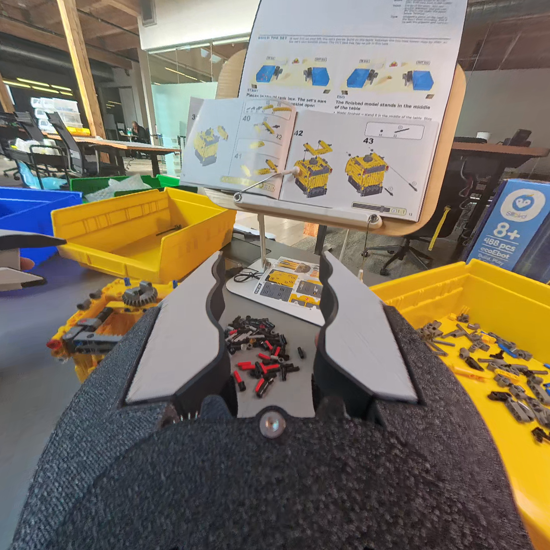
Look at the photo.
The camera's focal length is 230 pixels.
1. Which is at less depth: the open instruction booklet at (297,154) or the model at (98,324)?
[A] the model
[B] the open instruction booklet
A
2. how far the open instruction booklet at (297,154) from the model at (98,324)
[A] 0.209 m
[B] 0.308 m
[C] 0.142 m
B
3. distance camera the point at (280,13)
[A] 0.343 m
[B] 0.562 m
A
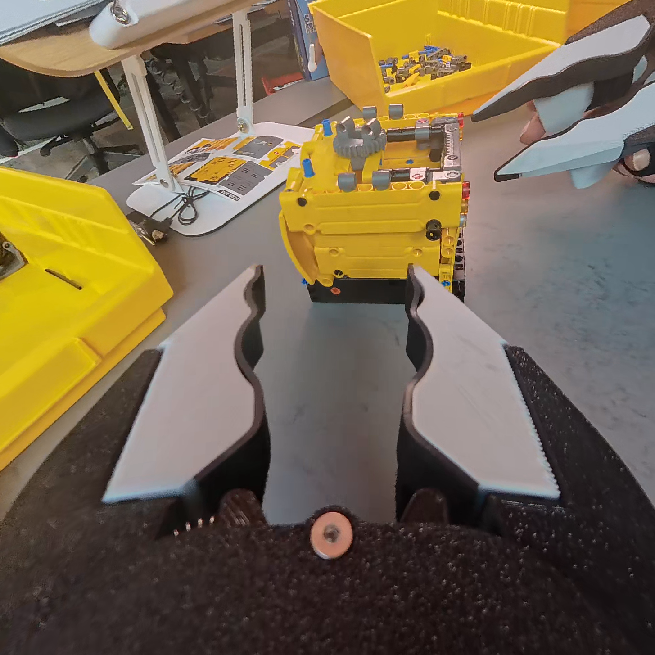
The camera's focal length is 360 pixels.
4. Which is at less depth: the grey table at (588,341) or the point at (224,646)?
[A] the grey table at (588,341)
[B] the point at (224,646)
B
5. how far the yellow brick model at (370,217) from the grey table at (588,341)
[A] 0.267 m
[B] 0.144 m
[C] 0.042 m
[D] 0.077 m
B
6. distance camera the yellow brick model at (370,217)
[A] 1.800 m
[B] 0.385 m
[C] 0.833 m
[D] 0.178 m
D
